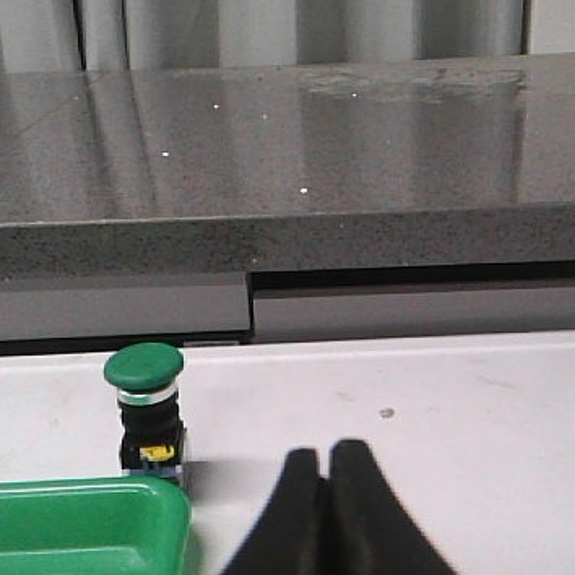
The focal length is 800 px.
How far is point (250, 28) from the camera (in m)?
1.111
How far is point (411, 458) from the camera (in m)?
0.436
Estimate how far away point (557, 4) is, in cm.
107.3
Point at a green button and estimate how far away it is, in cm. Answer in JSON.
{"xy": [142, 366], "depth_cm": 38.5}
